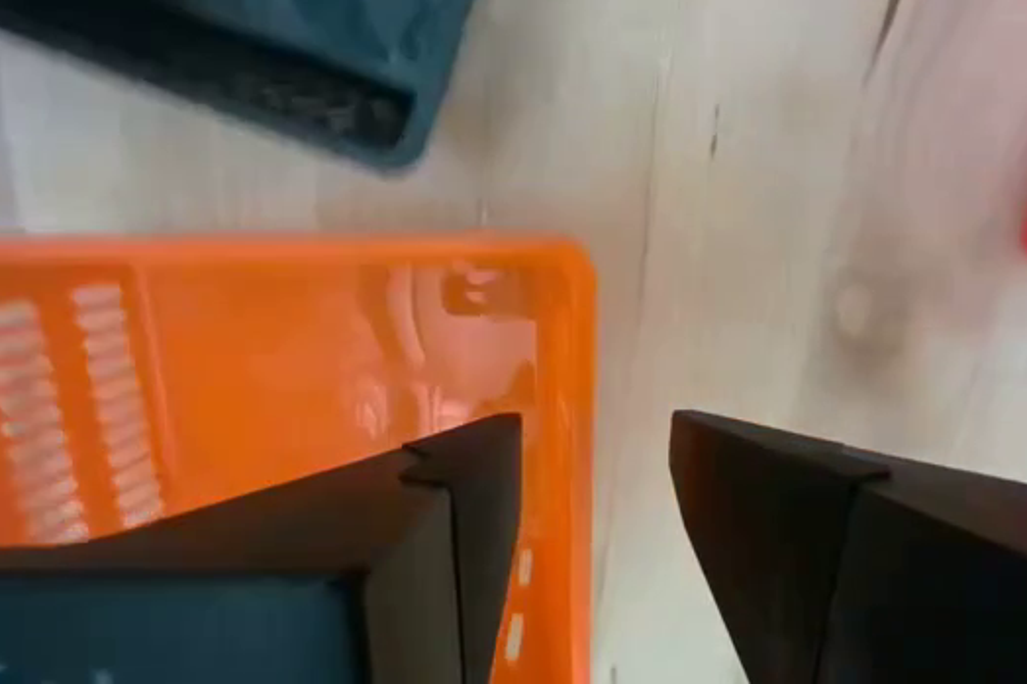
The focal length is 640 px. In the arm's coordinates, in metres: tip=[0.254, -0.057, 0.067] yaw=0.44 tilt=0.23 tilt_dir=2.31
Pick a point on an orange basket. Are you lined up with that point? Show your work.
Orange basket: at (273, 369)
Going straight down, the gripper lands at: (587, 382)
Error right in the picture ≈ -0.089 m
Error up in the picture ≈ 0.002 m
Picture right, in the arm's axes = (cos(yaw), sin(yaw)) = (cos(0.44), sin(0.44)) = (0.905, 0.426)
Picture up, in the arm's axes = (-sin(yaw), cos(yaw)) = (-0.426, 0.905)
Move = error right × picture right + error up × picture up = -0.089 × (0.905, 0.426) + 0.002 × (-0.426, 0.905) = (-0.081, -0.036) m
New position = tip + move = (0.254, -0.057) + (-0.081, -0.036) = (0.173, -0.093) m
Distance to move = √((-0.081)² + (-0.036)²) = 0.089 m
Lined up (within 0.02 m)? 0.089 ≥ 0.02, so no
